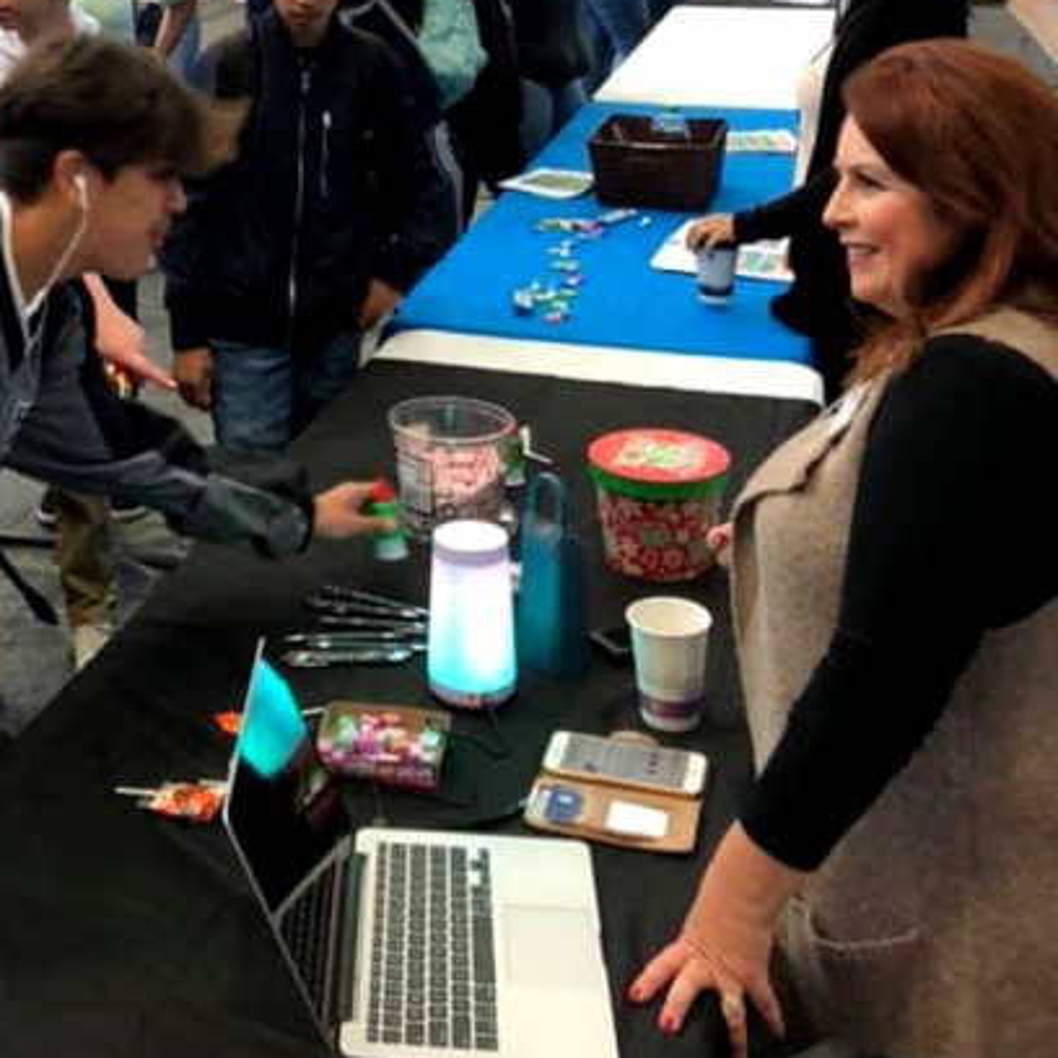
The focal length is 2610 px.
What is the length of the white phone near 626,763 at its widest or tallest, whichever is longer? 0.18 m
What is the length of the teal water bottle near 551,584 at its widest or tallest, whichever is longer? 0.24 m
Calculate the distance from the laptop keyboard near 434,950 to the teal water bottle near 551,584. 0.61 m
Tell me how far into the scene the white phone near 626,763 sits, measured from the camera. 2.90 m
